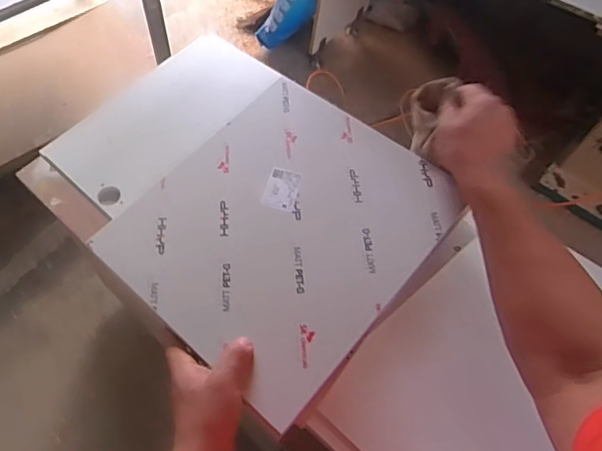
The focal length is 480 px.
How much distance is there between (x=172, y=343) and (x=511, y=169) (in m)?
1.930

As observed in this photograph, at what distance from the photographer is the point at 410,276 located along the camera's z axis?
1.841 ft

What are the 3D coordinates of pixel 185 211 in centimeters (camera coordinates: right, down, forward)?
(-14.4, -1.7, 57.8)

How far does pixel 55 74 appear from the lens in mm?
1951

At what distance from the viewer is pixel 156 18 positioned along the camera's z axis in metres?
1.738

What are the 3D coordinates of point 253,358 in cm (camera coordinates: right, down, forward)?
(-5.2, 13.7, 50.1)

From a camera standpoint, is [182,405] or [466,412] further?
[466,412]

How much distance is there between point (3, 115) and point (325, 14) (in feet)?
4.988

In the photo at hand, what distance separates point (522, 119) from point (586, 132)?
251 mm

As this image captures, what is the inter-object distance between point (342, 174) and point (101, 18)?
2.182m

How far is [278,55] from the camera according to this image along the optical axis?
243.6 cm

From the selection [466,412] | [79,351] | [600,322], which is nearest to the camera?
[600,322]

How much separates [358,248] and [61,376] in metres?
1.413

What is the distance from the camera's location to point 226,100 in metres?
0.847

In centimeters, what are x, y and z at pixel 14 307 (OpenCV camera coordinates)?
(-105.8, 30.5, 164.6)

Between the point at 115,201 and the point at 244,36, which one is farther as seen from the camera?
the point at 244,36

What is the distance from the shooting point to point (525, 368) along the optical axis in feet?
1.690

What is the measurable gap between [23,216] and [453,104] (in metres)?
2.093

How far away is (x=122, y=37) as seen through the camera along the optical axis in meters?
2.083

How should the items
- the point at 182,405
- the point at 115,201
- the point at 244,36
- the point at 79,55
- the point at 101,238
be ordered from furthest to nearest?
the point at 244,36, the point at 79,55, the point at 115,201, the point at 101,238, the point at 182,405

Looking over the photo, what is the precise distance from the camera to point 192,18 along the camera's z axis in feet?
8.298

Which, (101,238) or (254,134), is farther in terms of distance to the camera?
(254,134)

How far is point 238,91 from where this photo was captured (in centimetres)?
85.8
